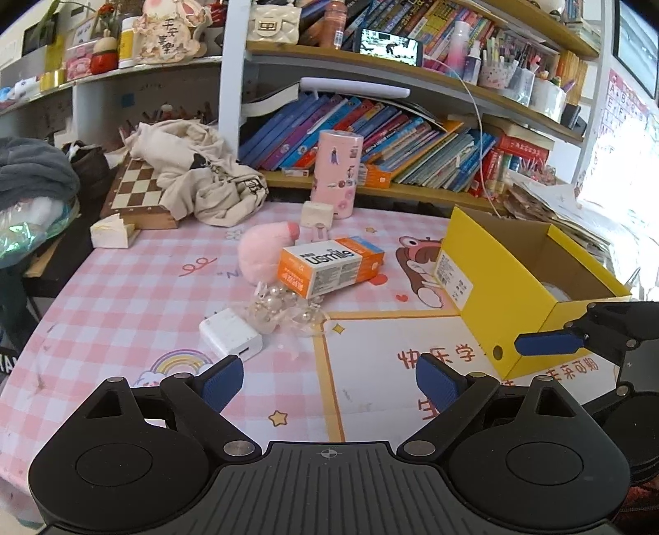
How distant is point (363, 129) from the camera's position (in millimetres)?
647

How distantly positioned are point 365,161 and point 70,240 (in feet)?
2.135

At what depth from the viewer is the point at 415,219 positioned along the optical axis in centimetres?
66.4

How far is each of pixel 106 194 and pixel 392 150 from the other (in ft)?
2.097

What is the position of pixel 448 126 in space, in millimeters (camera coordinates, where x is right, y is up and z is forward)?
(298, 403, 670)

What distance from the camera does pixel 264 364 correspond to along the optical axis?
0.295 meters

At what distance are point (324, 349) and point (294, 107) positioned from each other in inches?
21.41

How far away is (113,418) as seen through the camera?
0.199 feet

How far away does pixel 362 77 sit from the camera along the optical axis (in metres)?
0.620

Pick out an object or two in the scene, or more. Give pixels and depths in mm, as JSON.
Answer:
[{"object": "pink checked table mat", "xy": [124, 288], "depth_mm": 349}, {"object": "yellow cardboard box", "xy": [486, 264], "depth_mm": 345}, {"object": "white charger block", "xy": [231, 340], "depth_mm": 279}, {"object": "pink fluffy ball", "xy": [260, 251], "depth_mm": 354}]

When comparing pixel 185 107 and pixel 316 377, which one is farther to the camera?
pixel 185 107

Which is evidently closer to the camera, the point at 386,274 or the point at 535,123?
the point at 386,274

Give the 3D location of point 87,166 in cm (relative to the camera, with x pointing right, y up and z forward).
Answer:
(-45.3, 21.9, 40.7)

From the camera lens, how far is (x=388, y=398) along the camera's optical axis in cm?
28.1

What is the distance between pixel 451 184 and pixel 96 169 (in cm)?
83.9

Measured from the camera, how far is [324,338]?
336 millimetres

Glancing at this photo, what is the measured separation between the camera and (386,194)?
0.675 metres
